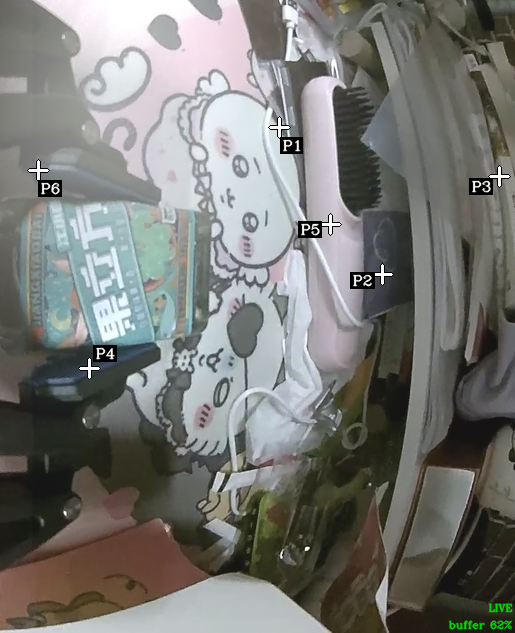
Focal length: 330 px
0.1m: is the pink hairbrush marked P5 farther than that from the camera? Yes.
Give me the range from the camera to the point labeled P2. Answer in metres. 0.225m.
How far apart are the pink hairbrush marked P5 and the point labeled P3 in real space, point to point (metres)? 0.164m.
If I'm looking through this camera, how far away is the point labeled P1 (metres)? 0.172m.
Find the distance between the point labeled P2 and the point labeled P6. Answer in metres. 0.221m.
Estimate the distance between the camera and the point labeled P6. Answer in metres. 0.060m.
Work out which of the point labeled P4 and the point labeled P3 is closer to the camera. The point labeled P4.
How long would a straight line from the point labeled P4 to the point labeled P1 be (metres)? 0.170m.
